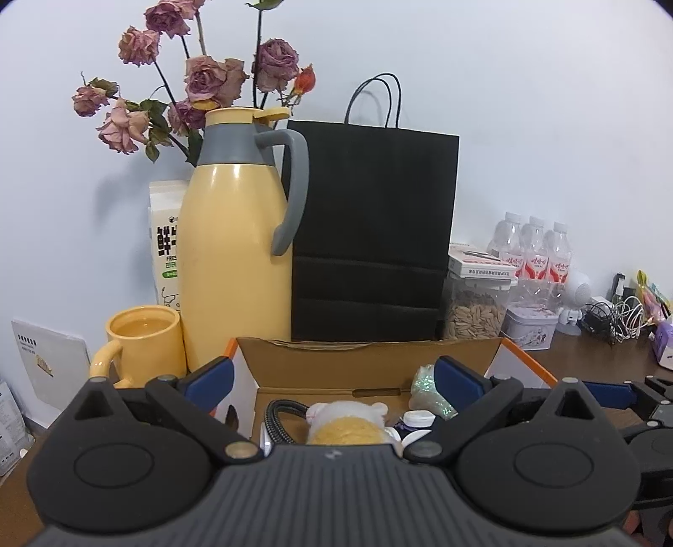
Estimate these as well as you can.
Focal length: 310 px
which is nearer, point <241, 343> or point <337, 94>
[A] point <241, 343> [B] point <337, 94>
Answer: A
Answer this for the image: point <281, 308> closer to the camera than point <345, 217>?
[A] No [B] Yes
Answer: B
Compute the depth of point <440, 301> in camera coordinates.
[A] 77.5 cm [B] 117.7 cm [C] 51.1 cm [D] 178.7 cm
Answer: C
